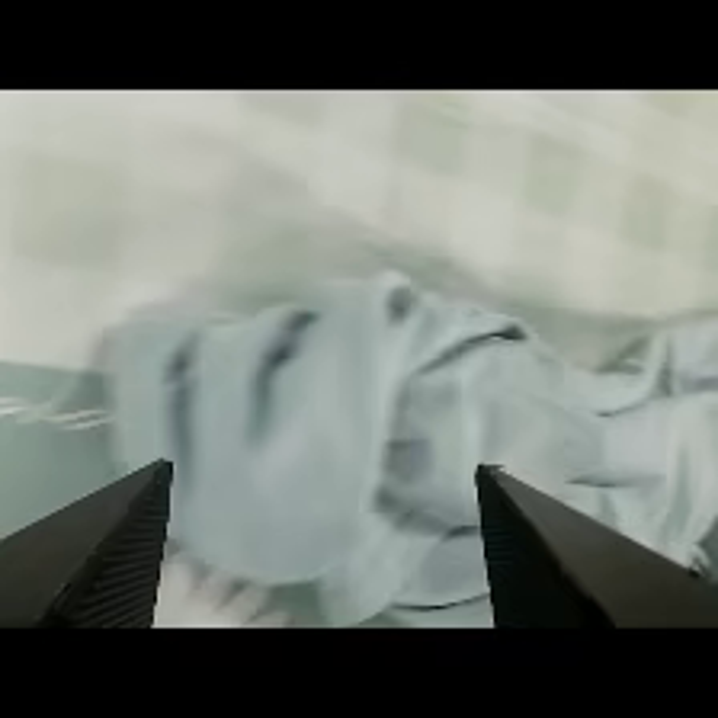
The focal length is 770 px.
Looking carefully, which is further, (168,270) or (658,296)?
(658,296)

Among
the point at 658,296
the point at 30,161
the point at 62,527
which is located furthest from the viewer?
the point at 658,296

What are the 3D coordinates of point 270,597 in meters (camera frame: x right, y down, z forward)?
(-0.029, 0.104, 0.353)

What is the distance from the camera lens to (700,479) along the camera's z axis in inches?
19.75

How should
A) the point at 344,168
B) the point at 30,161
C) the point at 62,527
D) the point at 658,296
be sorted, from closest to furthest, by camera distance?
the point at 62,527 < the point at 30,161 < the point at 344,168 < the point at 658,296

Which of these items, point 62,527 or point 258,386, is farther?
point 258,386

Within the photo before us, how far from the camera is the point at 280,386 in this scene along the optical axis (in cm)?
33.9

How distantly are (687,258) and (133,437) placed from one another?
35.0 centimetres

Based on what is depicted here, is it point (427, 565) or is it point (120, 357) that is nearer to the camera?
point (120, 357)

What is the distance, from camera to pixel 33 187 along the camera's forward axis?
0.908 ft

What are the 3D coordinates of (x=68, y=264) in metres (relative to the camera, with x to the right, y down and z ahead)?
(-0.099, -0.040, 0.287)

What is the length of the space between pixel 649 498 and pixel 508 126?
24.5 centimetres

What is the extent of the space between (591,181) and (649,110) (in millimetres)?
60

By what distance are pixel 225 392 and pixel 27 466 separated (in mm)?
83

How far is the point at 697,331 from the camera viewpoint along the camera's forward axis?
483mm

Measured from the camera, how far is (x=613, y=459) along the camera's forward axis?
1.484 ft

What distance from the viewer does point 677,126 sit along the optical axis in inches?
17.70

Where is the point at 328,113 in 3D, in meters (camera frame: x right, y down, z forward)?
(-0.003, -0.111, 0.333)

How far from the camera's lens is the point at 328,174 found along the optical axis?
0.34 meters

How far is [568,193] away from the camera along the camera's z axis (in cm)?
41.2

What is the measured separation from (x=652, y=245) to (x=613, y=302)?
45 millimetres

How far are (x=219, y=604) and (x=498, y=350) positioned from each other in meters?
0.18

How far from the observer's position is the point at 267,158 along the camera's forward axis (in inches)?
12.65
